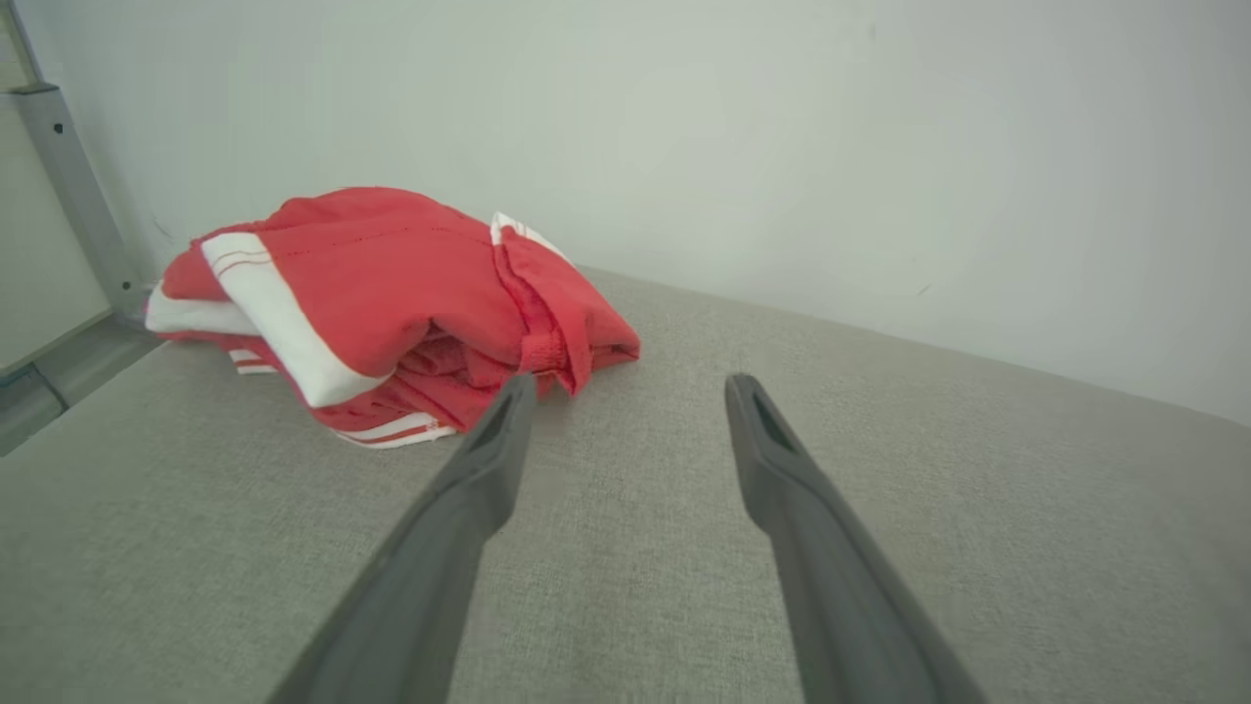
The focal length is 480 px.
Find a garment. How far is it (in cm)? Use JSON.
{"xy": [397, 301], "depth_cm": 17.4}
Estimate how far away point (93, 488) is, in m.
0.20
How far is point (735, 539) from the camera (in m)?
0.22
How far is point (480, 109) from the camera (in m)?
0.52
